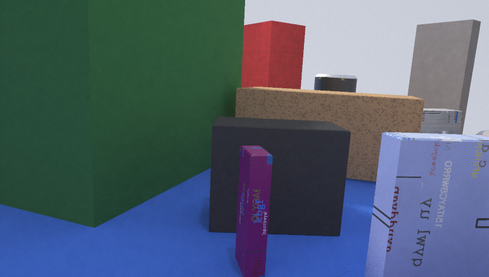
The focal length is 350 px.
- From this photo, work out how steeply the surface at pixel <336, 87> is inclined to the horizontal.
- Around 90 degrees
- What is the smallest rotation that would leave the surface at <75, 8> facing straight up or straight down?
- Around 90 degrees
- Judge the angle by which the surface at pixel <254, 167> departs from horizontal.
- Around 90 degrees
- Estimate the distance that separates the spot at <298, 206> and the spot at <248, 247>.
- Around 7.0 cm
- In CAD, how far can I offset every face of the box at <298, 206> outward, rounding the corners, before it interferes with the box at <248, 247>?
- Around 3.2 cm
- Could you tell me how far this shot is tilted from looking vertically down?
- Around 80 degrees
